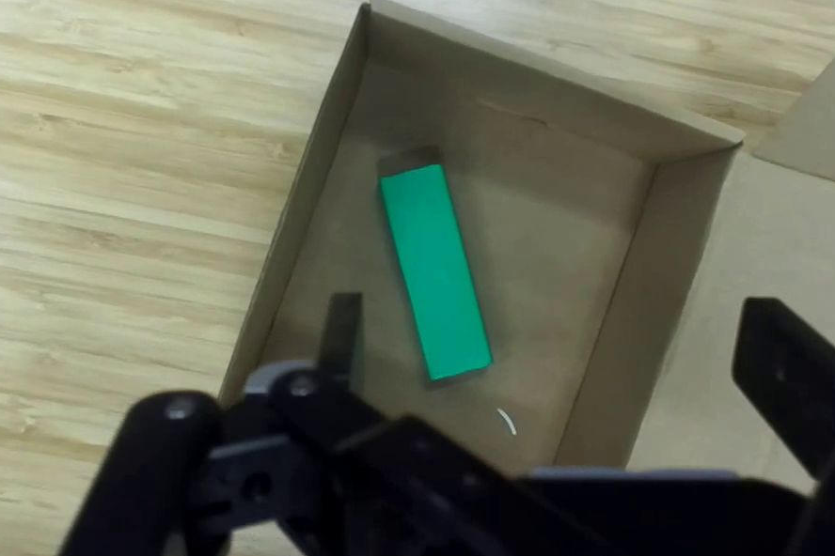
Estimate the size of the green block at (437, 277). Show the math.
True size ≈ 9.0 cm
Edge pixels: (409, 170), (462, 372)
Apparent size = sqrt((462 - 409)^2 + (372 - 170)^2) = 209 px
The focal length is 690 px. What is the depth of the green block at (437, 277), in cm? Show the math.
Depth = focal length * true size / apparent size = 690 * 9.0 / 209 = 29.7 cm
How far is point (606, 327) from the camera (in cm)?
31.2
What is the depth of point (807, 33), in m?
0.323
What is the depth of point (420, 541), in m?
0.084
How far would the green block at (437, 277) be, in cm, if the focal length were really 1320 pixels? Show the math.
Depth = focal length * true size / apparent size = 1320 * 9.0 / 209 = 56.8 cm
